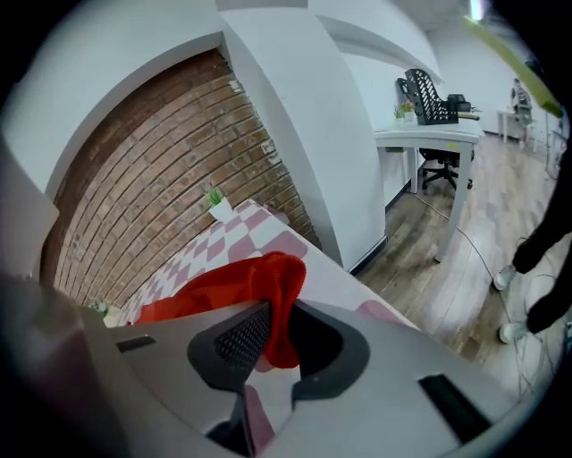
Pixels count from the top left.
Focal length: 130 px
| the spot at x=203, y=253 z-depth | 35.9 cm |
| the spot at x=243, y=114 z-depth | 44.1 cm |
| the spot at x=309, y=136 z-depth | 39.6 cm |
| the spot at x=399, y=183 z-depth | 103.6 cm |
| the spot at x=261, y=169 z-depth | 56.1 cm |
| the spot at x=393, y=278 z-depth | 69.5 cm |
